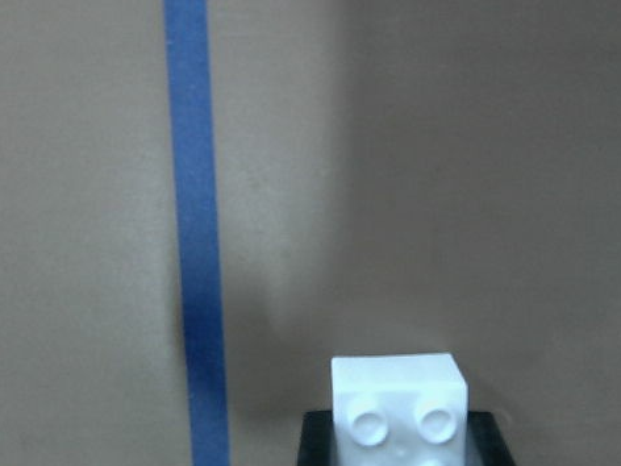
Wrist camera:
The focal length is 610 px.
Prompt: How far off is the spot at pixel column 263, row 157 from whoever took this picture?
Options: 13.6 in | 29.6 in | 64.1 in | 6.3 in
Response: 6.3 in

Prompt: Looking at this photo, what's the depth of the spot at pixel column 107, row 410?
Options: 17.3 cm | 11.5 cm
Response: 17.3 cm

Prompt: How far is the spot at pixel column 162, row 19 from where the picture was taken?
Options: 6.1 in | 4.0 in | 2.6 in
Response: 6.1 in

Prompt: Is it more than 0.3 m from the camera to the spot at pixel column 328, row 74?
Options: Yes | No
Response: No

